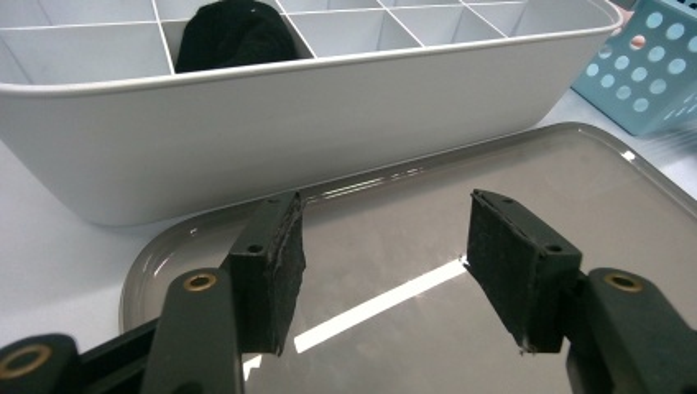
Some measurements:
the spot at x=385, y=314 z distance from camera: 150 mm
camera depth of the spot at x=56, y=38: 151 mm
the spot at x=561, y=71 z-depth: 201 mm
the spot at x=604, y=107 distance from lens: 279 mm
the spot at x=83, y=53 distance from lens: 159 mm
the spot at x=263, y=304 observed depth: 73 mm
